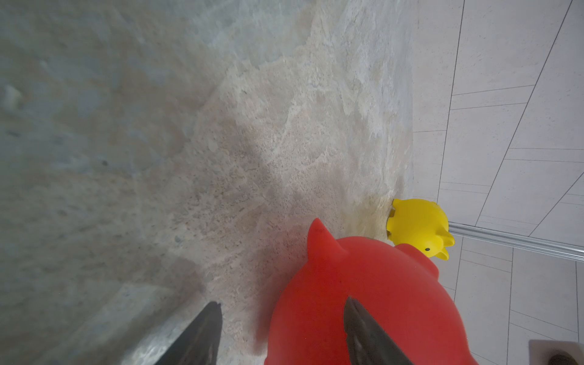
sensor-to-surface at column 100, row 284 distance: 6.8 centimeters
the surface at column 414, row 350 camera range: 8.9 centimeters
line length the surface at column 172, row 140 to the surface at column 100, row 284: 5.3 centimeters
